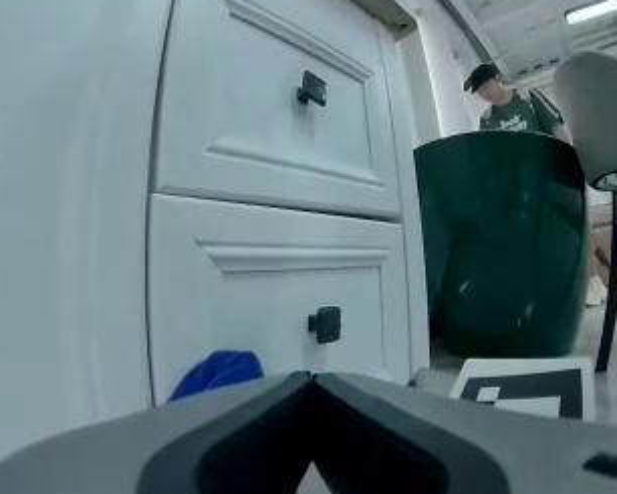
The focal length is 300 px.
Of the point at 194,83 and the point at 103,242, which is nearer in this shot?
the point at 103,242

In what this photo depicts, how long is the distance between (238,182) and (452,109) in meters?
2.689

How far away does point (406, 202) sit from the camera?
0.387 m

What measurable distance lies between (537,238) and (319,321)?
2.623ft

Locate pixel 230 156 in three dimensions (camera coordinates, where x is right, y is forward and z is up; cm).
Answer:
(-5.9, 22.0, 6.8)

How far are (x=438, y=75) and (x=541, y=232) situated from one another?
2188 millimetres

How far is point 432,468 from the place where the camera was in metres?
0.058

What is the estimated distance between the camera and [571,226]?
0.719 metres

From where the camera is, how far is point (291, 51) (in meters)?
0.276

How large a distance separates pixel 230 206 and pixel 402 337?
0.263m

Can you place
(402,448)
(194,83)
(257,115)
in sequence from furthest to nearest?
1. (257,115)
2. (194,83)
3. (402,448)

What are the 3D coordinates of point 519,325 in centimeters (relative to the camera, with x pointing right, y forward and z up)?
(67.4, 85.0, -25.9)

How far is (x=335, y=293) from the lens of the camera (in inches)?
11.37

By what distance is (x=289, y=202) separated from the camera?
10.06 inches

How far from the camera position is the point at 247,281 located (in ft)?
0.737

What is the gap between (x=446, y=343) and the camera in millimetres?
1021

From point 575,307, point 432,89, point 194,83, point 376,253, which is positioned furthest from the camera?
point 432,89

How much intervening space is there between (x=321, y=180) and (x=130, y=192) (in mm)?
168

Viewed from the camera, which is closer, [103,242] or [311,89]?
[103,242]

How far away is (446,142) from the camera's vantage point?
75.4 centimetres

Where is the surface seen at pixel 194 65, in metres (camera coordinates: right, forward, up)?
(-0.087, 0.201, 0.137)

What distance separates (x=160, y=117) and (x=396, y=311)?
31.2cm

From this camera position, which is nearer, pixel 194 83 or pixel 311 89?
pixel 194 83
